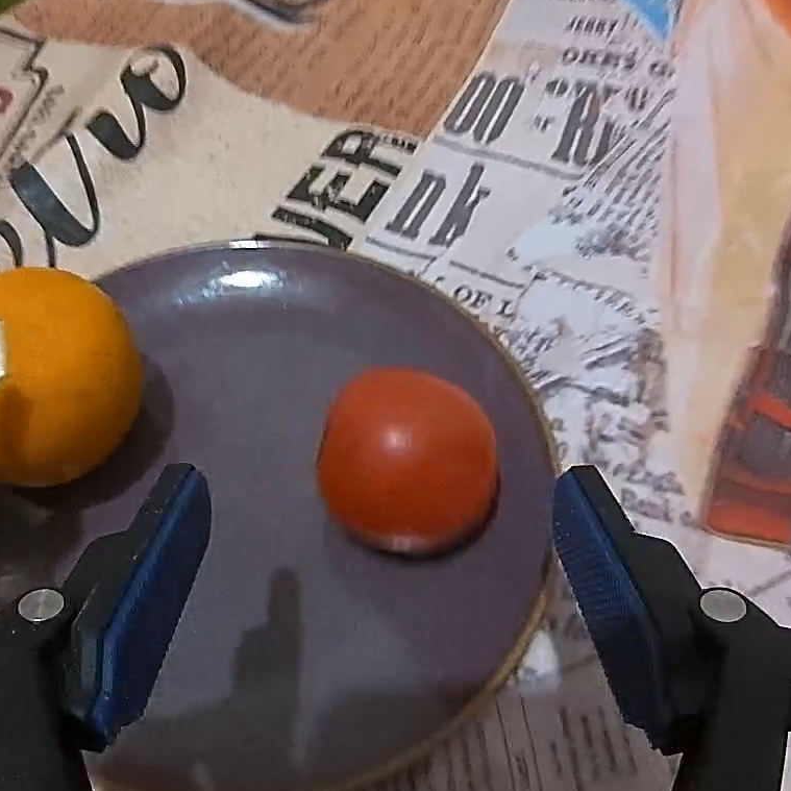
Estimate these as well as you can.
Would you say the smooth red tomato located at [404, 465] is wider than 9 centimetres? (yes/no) No
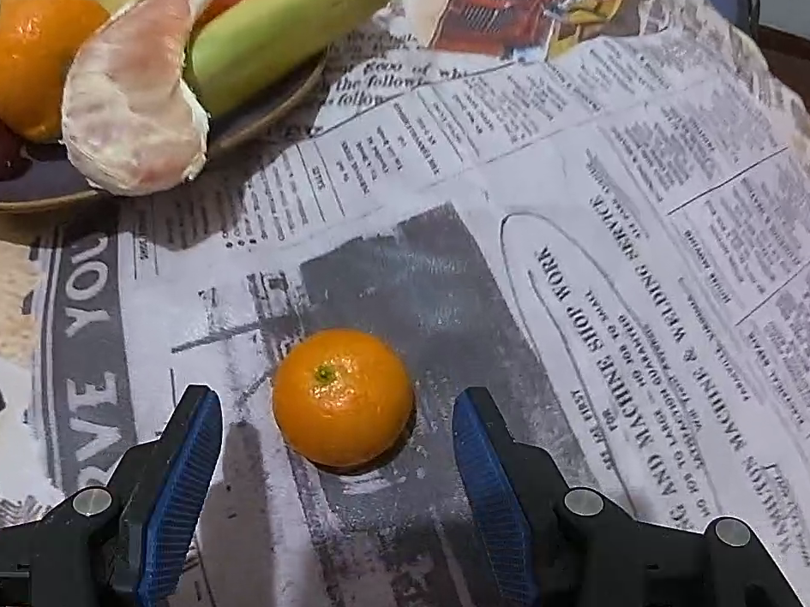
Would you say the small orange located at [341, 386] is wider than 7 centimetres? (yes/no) No
